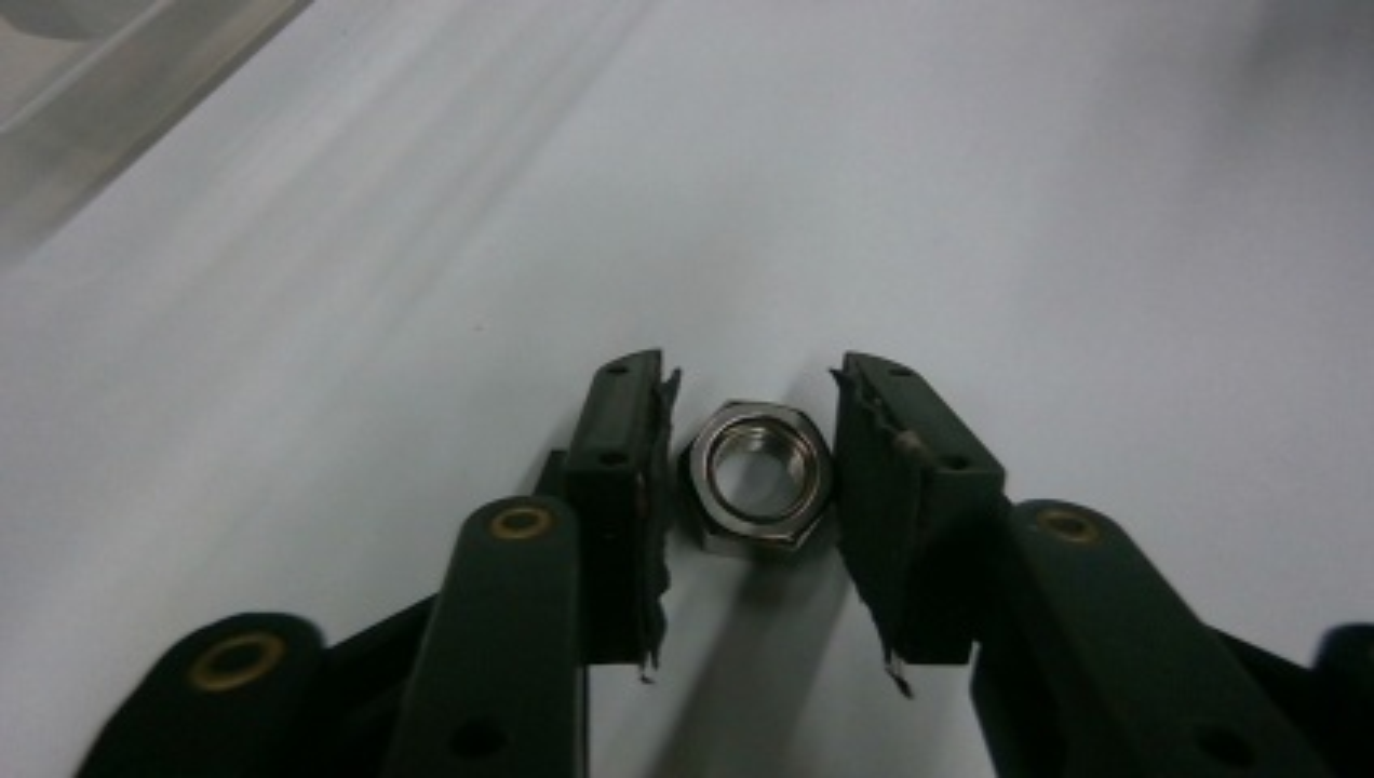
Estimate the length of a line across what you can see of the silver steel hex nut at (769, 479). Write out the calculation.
Physical size ≈ 1.9 cm
Edge pixels: (688, 479), (831, 479)
Size in the image = 831 - 688 = 143 px
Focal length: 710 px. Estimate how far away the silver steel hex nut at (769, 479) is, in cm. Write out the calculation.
Distance = focal length × physical size / size in the image = 710 × 1.9 / 143 = 9.4 cm
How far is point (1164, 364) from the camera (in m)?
0.122
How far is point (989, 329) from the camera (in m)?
0.124
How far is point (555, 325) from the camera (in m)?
0.121
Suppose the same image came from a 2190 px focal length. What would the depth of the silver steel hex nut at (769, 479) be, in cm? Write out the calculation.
Distance = focal length × physical size / size in the image = 2190 × 1.9 / 143 = 29.1 cm
